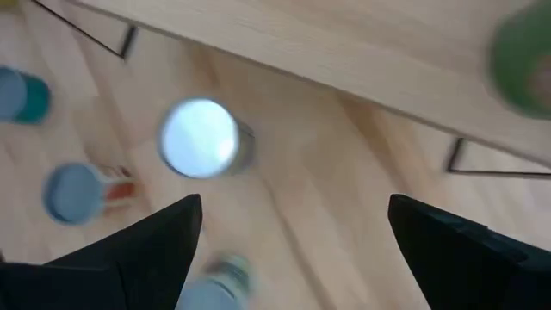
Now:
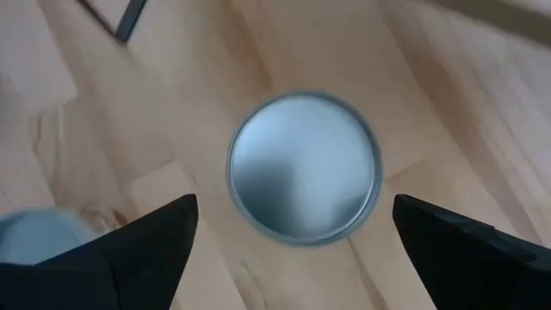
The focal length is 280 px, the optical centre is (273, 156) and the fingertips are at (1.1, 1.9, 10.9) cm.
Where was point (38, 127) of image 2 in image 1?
[75, 112]
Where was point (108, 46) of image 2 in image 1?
[116, 63]
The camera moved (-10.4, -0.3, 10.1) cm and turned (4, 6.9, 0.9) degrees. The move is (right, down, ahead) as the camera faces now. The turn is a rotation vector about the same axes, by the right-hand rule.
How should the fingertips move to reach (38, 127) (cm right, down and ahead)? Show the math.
In image 1: (75, 112)
Lens distortion: small, but the point shifts too little to triangulate reliably
Depth by eye: about 21.1 cm
Right of the camera: about -18.0 cm
Down from the camera: about -2.3 cm
From the fingertips = (right, down, depth) - fingertips = (-18.0, -2.3, 21.1) - (1.1, 1.9, 10.9) = (-19.1, -4.2, 10.2) cm
Would the fingertips close on that exact spot? no
